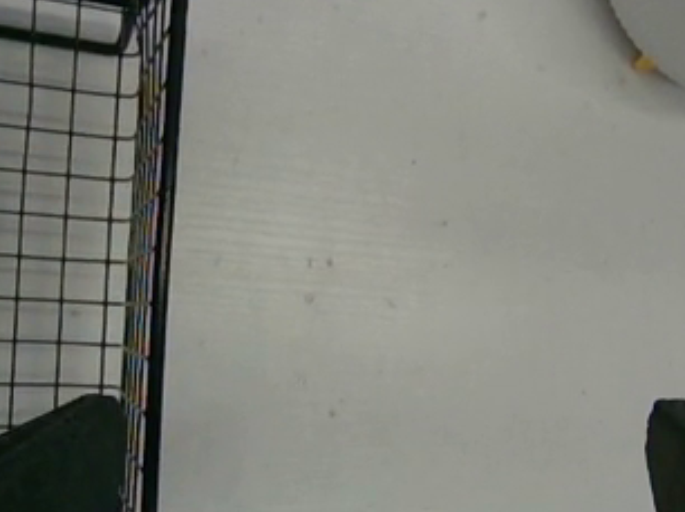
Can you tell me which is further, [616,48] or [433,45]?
[616,48]

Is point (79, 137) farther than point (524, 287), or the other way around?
point (524, 287)

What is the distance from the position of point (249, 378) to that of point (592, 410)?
0.156 meters

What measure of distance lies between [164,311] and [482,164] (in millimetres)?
196

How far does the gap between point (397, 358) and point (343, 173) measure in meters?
0.076

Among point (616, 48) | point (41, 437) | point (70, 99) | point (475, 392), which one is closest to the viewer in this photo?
point (41, 437)

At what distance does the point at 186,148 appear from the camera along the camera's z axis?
1.069 ft

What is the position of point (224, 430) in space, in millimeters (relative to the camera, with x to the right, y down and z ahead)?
(-43, 65, 324)

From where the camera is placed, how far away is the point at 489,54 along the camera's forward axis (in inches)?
14.62

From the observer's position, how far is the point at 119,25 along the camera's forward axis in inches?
12.45

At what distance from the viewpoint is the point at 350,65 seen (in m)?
0.350

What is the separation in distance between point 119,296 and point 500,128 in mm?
170

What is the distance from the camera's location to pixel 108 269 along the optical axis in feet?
1.029

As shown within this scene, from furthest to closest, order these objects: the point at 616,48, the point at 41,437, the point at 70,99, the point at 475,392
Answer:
the point at 616,48 → the point at 475,392 → the point at 70,99 → the point at 41,437

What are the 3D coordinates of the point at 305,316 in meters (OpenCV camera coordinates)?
(-0.014, 0.023, 0.337)

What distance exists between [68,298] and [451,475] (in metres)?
0.164

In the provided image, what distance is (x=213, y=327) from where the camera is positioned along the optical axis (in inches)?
12.79

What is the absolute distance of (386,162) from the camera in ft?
1.156

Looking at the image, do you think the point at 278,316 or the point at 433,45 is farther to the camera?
the point at 433,45

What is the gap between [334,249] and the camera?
0.343 m

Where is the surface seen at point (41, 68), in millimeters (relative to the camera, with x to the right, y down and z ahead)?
(-101, -63, 310)

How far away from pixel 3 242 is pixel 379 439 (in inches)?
6.09

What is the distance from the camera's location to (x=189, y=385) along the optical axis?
0.321 metres
